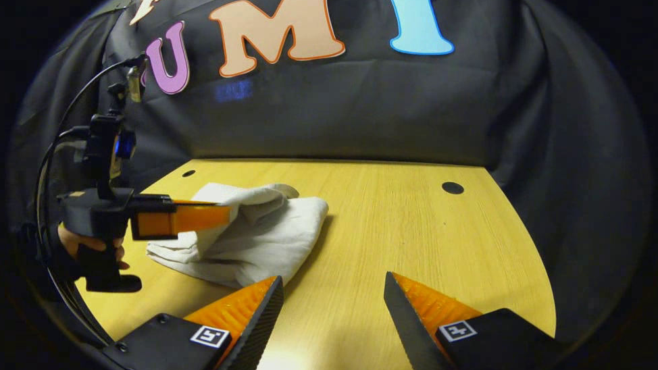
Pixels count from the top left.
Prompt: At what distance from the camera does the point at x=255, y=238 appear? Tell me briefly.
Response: It's 316 millimeters away.

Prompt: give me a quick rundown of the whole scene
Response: A crumpled whitish cloth lies on the left side of a light wood-look table, with a second black and orange gripper held by a hand next to it. The camera's own gripper fingers show at the bottom, open with nothing between them. Dark fabric hangs behind the table with big colorful letters on it.

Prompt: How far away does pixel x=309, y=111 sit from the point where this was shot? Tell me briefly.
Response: 580 millimeters or so.

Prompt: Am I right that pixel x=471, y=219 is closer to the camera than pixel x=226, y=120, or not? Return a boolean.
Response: True

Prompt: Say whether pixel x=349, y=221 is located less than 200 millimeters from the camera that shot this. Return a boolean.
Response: False

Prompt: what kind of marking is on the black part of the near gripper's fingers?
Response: square black-and-white fiducial-style tags

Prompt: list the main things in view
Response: wood-look table, crumpled pale cloth, two grippers, dark drape, colored letters

